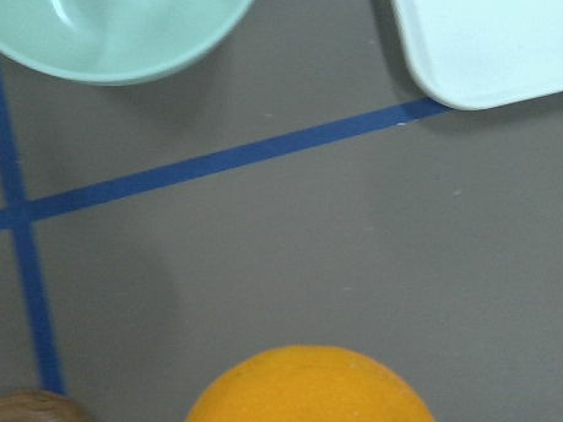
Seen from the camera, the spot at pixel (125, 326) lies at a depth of 269 mm.
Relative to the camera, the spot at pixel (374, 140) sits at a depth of 290 mm.
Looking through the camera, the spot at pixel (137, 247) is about 273 mm away.
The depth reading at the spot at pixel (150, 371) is 269 mm.
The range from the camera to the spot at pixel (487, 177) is 296 mm.
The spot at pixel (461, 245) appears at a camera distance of 292 mm.
